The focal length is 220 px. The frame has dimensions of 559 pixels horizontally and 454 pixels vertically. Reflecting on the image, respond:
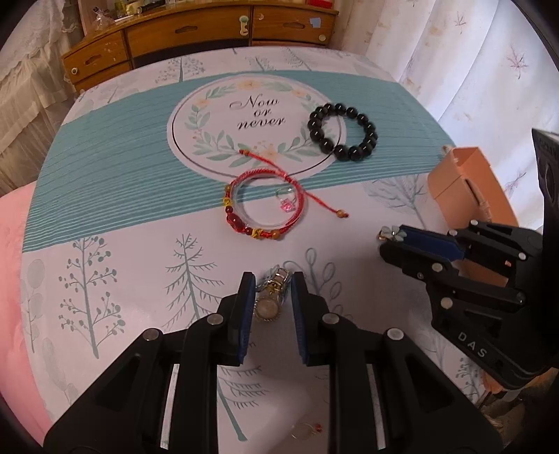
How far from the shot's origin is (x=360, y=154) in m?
0.194

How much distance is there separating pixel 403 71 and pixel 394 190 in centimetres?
50.8

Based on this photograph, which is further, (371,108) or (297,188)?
(371,108)

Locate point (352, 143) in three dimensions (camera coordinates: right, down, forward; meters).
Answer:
(0.087, -0.085, 0.216)

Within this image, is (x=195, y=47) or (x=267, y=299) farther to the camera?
(x=195, y=47)

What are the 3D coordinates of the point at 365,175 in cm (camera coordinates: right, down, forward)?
(9.2, -4.4, 19.6)

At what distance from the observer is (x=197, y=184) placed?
17.4 cm

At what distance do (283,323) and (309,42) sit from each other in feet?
3.252

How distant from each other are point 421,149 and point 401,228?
0.565ft

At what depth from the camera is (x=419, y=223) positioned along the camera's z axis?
0.587 ft

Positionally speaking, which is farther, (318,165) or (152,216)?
(318,165)

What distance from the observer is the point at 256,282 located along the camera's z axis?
0.144 metres

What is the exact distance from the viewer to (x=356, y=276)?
0.496 ft

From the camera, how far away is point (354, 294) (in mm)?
145

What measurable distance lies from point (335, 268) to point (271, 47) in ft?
1.425

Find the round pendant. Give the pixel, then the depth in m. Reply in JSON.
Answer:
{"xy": [267, 307], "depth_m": 0.128}

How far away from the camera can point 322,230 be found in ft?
0.543

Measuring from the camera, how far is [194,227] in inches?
6.17
